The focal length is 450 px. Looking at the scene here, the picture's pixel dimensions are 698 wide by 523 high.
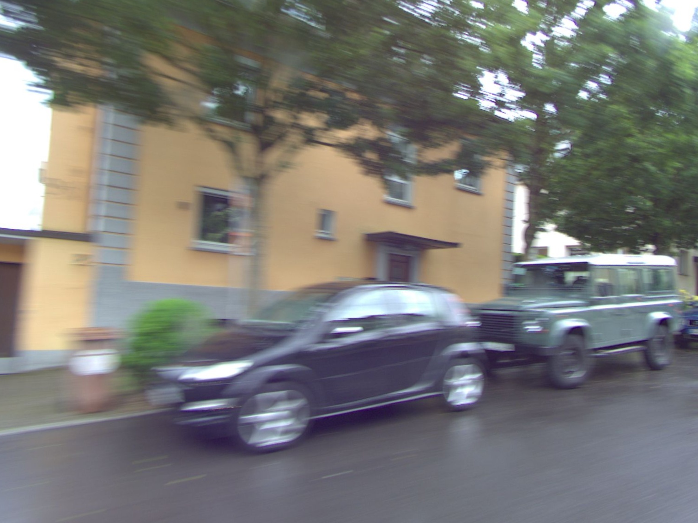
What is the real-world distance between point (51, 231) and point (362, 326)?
20.9 feet

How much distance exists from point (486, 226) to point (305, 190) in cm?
703

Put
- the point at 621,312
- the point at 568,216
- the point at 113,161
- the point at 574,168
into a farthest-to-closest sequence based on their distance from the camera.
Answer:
the point at 568,216, the point at 574,168, the point at 113,161, the point at 621,312

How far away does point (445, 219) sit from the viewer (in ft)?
47.1

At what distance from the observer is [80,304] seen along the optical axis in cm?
839

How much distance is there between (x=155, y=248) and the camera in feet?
30.4

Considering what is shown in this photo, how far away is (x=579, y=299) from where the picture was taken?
7248mm

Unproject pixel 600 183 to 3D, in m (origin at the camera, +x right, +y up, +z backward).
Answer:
(6.36, 1.91, -11.94)

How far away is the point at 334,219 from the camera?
11.9 meters

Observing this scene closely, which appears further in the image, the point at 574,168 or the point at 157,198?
the point at 574,168

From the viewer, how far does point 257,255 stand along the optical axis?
7.01 meters

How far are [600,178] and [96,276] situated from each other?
11850 millimetres

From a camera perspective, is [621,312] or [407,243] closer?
[621,312]

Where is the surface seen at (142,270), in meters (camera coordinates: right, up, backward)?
(-4.24, -0.17, -9.08)

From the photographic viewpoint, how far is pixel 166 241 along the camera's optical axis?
9.36 metres

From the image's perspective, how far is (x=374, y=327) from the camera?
5.14m

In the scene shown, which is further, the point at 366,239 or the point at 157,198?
the point at 366,239

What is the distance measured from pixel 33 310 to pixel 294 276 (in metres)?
5.45

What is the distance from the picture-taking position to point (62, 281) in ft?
26.9

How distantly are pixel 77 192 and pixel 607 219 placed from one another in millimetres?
14186

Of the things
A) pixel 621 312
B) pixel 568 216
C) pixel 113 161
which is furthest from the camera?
pixel 568 216

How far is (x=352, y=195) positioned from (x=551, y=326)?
6795 millimetres

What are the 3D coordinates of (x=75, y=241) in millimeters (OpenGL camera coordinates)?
(-5211, 369, -8366)
